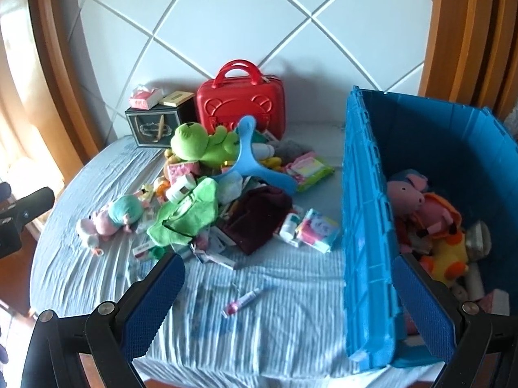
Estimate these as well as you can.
### How far is the blue container from me, looking through this camera?
[a] 87.1 cm [b] 62.2 cm [c] 122.0 cm
[b] 62.2 cm

### Let's figure out how wide the maroon cloth @ (265, 207) is.
[a] 5.1 cm [b] 16.1 cm [c] 10.9 cm [d] 7.5 cm
[c] 10.9 cm

### Please, the length of the maroon cloth @ (265, 207)?
[a] 7.2 cm [b] 16.4 cm [c] 24.7 cm [d] 10.9 cm
[b] 16.4 cm

### how far is it the blue container @ (457, 146) to the maroon cloth @ (265, 207)
[a] 40.1 cm [b] 58.1 cm [c] 84.1 cm [d] 121.9 cm
[b] 58.1 cm

